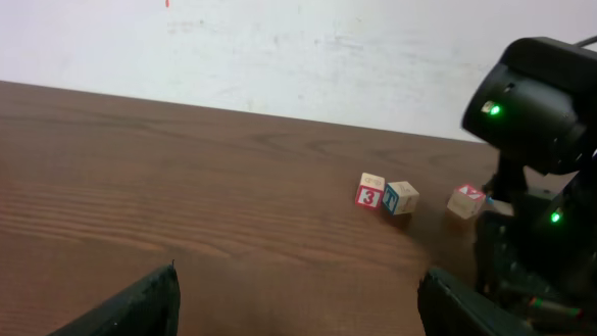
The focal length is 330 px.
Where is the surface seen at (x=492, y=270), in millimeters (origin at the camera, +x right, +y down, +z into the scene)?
(132, 69, 223)

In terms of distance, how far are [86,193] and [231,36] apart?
1.058 ft

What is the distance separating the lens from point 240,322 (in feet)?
0.85

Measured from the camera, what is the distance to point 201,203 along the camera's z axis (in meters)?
0.38

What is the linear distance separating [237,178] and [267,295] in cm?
17.9

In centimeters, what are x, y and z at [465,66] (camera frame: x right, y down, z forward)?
(28.8, -17.3, 56.3)

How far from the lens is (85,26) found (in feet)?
1.73

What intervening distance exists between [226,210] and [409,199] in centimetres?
21.7

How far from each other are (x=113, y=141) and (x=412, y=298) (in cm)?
42.4

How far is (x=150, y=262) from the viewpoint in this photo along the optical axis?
297 millimetres

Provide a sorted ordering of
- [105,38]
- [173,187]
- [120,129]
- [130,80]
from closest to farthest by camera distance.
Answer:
[173,187]
[120,129]
[105,38]
[130,80]

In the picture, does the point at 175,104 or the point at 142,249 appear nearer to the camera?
the point at 142,249

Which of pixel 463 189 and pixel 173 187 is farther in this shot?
pixel 463 189

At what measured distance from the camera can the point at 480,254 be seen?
0.786 ft

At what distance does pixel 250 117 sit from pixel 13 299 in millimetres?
408

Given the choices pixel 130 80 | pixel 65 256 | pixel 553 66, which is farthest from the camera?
pixel 130 80

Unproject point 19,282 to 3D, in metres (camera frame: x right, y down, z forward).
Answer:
(-0.221, 0.091, 0.263)

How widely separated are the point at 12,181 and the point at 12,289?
16.0cm

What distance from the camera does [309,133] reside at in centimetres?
56.9

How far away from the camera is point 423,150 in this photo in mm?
573

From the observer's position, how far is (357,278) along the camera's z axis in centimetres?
31.6

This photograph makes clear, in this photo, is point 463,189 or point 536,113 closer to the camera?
point 536,113

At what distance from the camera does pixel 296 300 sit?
0.932 ft
